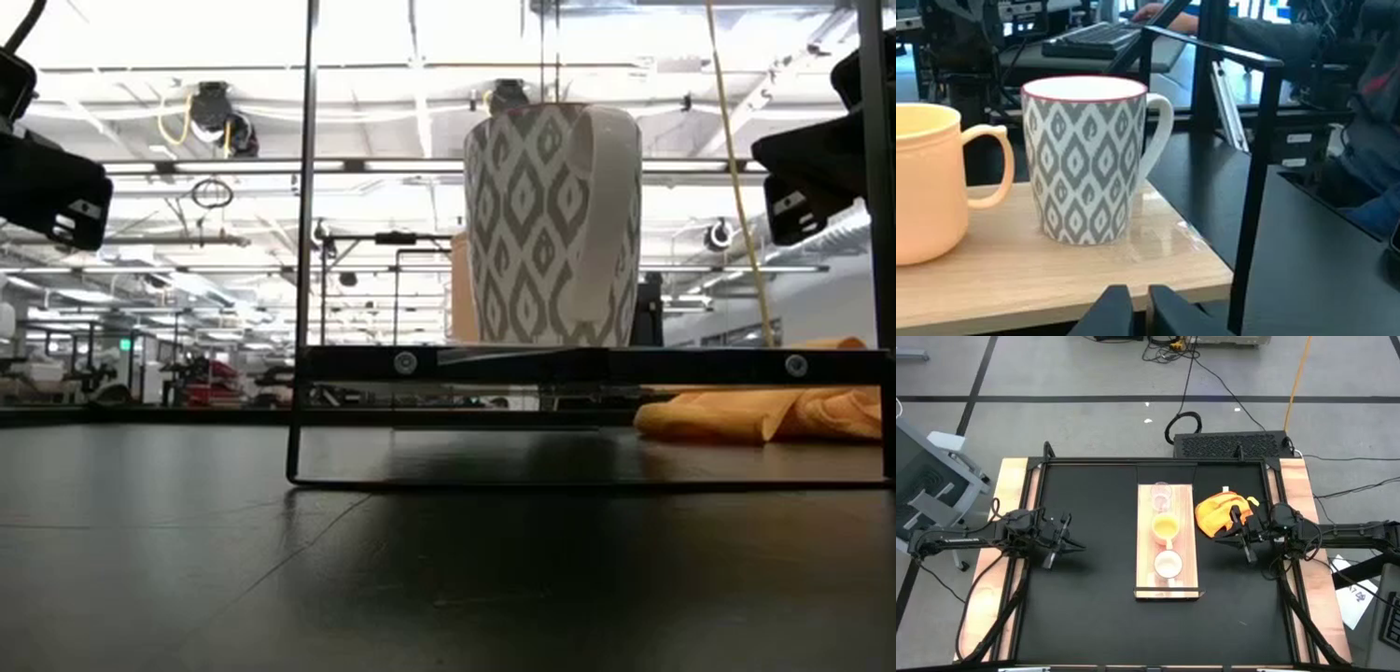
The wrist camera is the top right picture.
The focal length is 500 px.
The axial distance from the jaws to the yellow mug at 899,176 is 185 mm.
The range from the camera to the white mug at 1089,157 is 315 mm.
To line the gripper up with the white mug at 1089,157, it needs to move 14 mm left.
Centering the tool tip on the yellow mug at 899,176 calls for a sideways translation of 125 mm left.
